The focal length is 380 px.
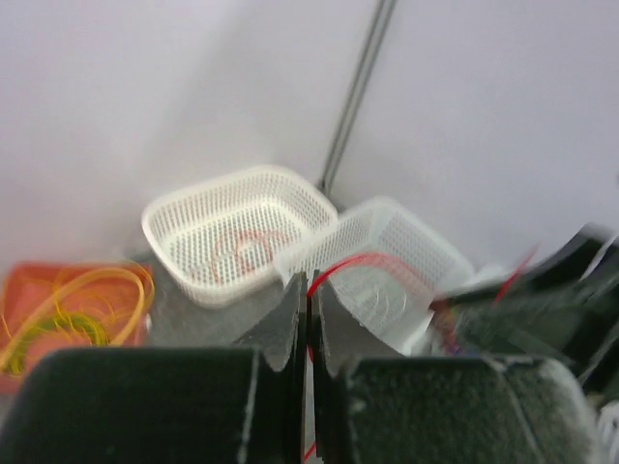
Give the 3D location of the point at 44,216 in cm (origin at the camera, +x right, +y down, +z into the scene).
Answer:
(-40.9, -2.7, 56.6)

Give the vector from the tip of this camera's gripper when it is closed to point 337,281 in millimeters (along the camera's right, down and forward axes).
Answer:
(47, 80, 632)

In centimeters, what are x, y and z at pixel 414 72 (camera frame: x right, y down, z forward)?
(20.0, -32.5, 75.8)

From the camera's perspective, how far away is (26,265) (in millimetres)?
582

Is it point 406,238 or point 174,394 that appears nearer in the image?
point 174,394

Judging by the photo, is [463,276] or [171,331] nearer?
[171,331]

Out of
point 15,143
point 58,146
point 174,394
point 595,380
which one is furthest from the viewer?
point 58,146

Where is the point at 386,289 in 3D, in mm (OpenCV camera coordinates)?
(150, 118, 800)

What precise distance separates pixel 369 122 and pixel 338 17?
0.238 m

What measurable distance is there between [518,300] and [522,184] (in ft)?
1.650

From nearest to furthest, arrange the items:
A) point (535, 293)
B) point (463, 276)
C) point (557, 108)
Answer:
1. point (535, 293)
2. point (557, 108)
3. point (463, 276)

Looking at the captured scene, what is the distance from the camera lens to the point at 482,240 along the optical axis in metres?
0.782

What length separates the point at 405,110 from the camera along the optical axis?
0.803 metres

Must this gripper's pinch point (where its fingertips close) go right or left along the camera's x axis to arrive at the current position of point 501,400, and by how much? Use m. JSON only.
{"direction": "right", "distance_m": 0.017}

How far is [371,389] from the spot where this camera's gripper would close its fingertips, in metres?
0.118

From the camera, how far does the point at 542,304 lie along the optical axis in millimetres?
219

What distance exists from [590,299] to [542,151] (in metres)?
0.532

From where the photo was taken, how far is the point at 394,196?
35.57 inches

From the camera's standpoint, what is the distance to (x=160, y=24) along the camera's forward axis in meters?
0.505

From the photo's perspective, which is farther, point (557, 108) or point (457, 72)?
point (457, 72)

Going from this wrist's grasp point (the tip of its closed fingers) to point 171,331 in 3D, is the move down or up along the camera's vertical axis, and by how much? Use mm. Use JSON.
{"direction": "down", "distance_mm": 143}

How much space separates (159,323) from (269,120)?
0.436 m

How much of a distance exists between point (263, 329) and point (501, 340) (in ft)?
0.645

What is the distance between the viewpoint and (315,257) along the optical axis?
0.745m

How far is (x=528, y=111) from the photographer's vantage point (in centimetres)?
63.9

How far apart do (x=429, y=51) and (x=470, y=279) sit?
451 mm

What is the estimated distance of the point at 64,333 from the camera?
57.1 cm
